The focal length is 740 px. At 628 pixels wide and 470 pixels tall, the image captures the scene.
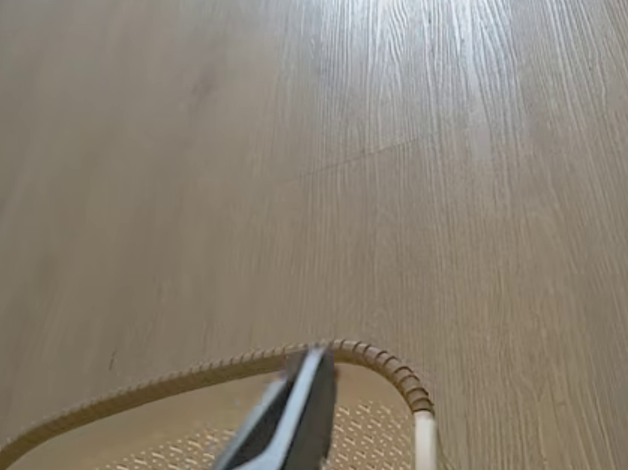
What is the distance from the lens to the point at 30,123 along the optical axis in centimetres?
108.2

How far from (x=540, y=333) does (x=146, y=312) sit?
379 mm

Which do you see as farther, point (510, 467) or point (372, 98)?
point (372, 98)

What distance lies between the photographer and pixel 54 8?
1303mm

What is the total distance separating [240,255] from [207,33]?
41.2 cm

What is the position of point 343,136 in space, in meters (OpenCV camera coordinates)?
(0.031, -0.096, 0.751)

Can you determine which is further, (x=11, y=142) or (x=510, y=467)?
(x=11, y=142)

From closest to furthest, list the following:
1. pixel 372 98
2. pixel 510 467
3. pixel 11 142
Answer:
pixel 510 467
pixel 372 98
pixel 11 142

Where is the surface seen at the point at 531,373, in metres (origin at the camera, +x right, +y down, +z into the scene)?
(0.148, 0.096, 0.494)

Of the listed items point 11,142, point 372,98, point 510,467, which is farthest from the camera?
point 11,142

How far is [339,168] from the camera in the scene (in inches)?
28.56

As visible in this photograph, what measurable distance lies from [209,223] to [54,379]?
0.642 ft

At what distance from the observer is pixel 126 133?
0.952 metres

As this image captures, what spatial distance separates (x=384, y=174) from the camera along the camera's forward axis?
689 mm

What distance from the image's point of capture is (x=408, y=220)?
63.8 centimetres

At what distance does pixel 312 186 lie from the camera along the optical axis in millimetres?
726

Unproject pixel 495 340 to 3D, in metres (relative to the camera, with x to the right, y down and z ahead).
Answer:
(0.130, 0.077, 0.524)

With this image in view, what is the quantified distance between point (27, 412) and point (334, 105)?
40.5 centimetres

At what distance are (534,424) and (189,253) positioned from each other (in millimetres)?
397

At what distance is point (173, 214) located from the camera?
0.804m

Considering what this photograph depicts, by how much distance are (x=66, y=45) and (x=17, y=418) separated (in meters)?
0.646

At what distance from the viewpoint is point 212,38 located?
1002 millimetres
